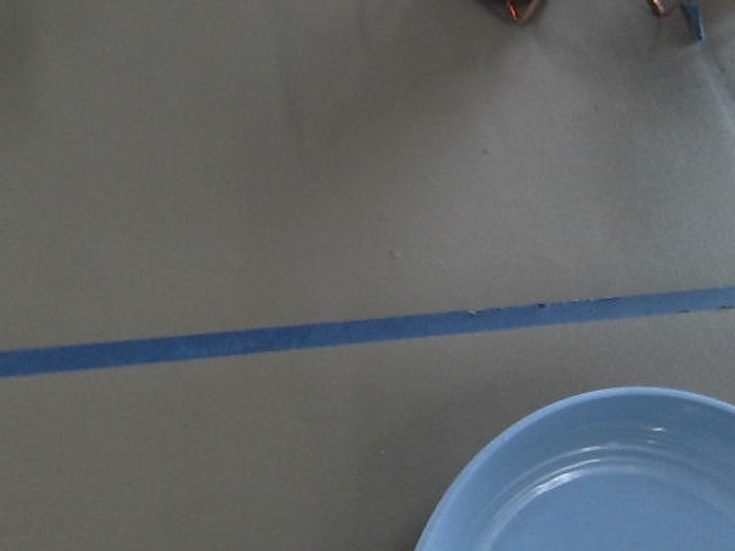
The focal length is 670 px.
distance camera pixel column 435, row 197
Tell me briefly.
About 0.291 meters.
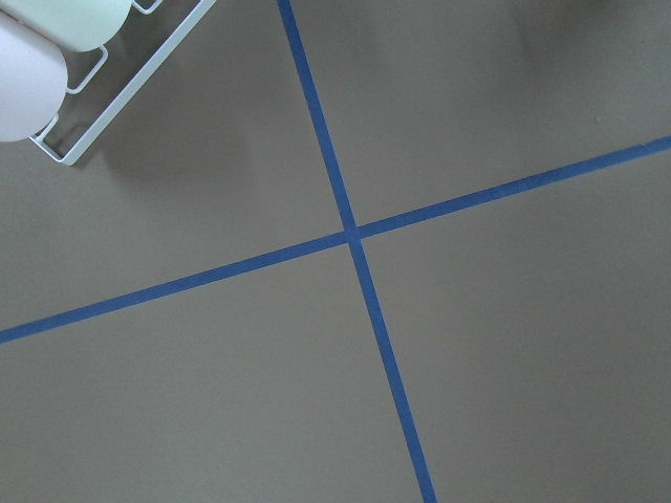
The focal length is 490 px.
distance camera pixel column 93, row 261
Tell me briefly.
About 0.387 meters.
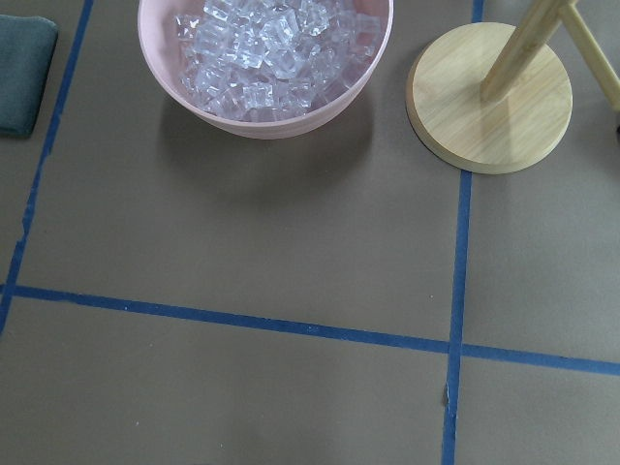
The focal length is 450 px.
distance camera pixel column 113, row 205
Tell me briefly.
About 0.418 meters.
